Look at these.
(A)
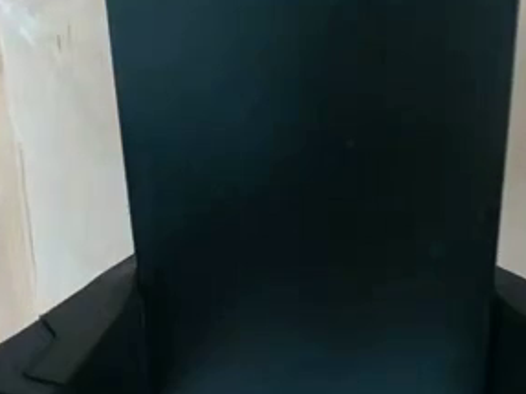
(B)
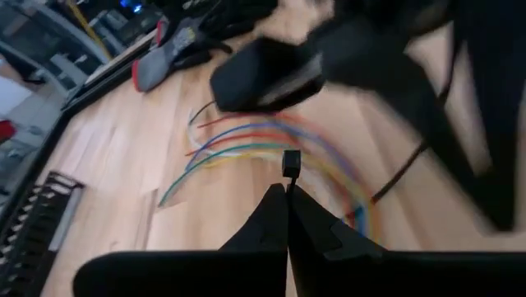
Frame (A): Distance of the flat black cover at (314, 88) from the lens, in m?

The distance from the camera to the flat black cover at (314, 88) comes out to 0.072m.

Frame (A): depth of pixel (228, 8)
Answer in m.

Looking through the camera, pixel (228, 8) is about 0.069m away.

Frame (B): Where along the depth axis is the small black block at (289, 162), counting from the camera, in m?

Judging by eye, the small black block at (289, 162) is 0.091m from the camera.

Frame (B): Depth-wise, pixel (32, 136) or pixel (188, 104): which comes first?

Of pixel (32, 136) and pixel (188, 104), the camera is closer to pixel (188, 104).

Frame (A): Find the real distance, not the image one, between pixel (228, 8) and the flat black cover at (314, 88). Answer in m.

In the real scene, pixel (228, 8) and the flat black cover at (314, 88) are separated by 0.014m, point to point.

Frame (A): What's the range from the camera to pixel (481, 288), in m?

Looking through the camera, pixel (481, 288) is about 0.079m away.

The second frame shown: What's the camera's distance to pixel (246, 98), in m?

Pixel (246, 98) sits 0.126m from the camera.

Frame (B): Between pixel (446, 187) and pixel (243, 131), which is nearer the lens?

Between pixel (243, 131) and pixel (446, 187), the lens is nearest to pixel (446, 187).

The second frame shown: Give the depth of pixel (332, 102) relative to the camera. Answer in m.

The camera depth at pixel (332, 102) is 0.236m.

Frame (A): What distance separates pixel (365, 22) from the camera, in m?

The distance from the camera to pixel (365, 22) is 0.069m.

